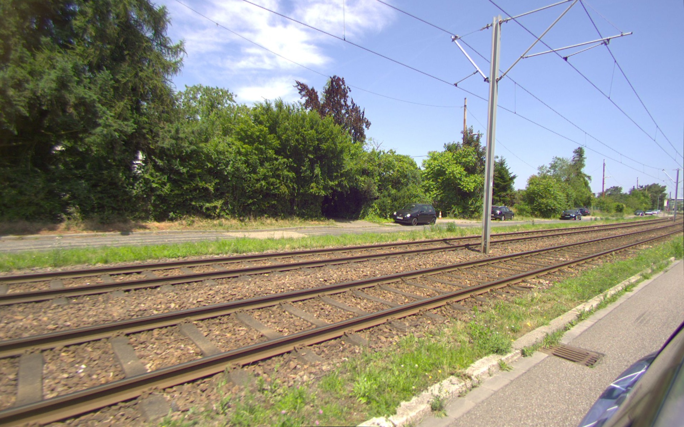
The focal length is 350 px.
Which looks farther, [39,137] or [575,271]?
[39,137]

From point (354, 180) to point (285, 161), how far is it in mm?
5912

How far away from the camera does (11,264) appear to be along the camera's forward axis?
6.70m

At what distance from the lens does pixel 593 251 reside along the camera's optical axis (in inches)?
496

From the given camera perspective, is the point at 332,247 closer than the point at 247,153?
Yes

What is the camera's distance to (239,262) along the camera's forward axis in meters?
8.52

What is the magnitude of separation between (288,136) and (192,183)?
5593mm

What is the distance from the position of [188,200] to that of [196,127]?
3.35 m

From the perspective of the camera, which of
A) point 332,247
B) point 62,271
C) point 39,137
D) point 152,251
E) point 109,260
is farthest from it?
point 39,137

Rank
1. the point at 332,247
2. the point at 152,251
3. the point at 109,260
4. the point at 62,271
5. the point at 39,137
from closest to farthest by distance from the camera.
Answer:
the point at 62,271, the point at 109,260, the point at 152,251, the point at 332,247, the point at 39,137

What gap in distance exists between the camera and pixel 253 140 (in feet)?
63.2

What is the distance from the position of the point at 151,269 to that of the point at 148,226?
8.85 meters

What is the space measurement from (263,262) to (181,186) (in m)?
10.1

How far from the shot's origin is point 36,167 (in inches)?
575

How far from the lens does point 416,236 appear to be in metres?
14.6

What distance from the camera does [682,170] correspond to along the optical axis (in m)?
49.2

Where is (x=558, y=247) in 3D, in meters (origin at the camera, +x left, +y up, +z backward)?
(-8.09, -1.33, -12.94)

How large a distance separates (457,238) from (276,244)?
27.1 feet

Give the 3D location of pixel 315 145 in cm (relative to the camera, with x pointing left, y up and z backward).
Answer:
(130, 357, -2035)

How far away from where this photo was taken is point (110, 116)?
12.8 meters

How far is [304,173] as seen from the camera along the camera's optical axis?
785 inches

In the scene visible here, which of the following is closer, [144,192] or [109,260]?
[109,260]

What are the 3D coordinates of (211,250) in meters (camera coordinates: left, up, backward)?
(3.28, -1.02, -9.20)
